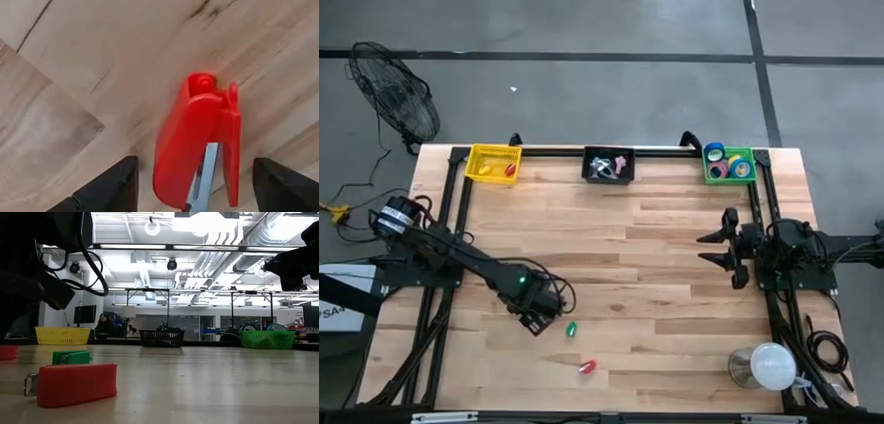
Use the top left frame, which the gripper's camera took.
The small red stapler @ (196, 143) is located 2.7 centimeters from the end effector's fingertips.
